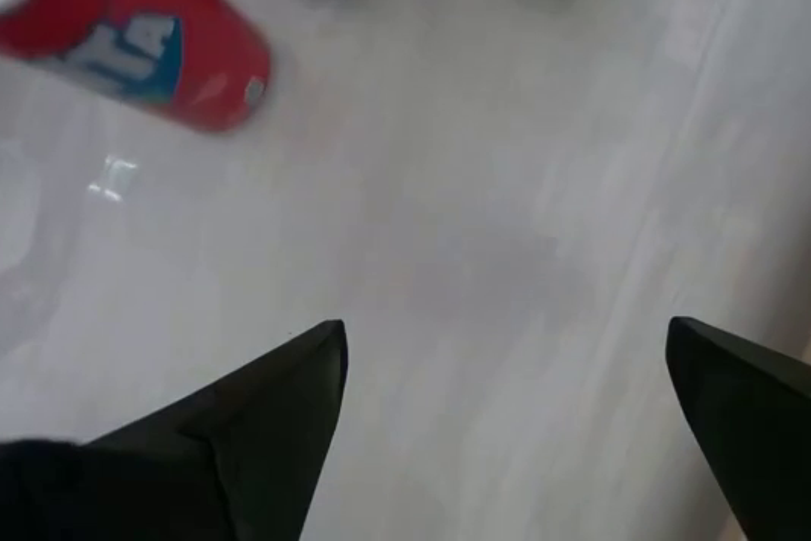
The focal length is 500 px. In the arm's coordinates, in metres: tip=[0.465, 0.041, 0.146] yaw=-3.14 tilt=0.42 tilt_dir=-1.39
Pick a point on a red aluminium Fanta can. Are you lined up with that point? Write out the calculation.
Red aluminium Fanta can: at (166, 52)
Spot straight below the gripper: (502, 318)
Error right in the picture ≈ -0.122 m
Error up in the picture ≈ 0.099 m
Picture right, in the arm's axes = (cos(yaw), sin(yaw)) = (cos(-3.14), sin(-3.14)) = (-1.000, -0.002)
Picture up, in the arm's axes = (-sin(yaw), cos(yaw)) = (0.002, -1.000)
Move = error right · picture right + error up · picture up = -0.122 · (-1.000, -0.002) + 0.099 · (0.002, -1.000) = (0.122, -0.099) m
Target = tip + move = (0.465, 0.041) + (0.122, -0.099) = (0.587, -0.058) m
Distance to move = √(0.122² + (-0.099)²) = 0.157 m
Lined up (within 0.02 m)? 0.157 ≥ 0.02, so no
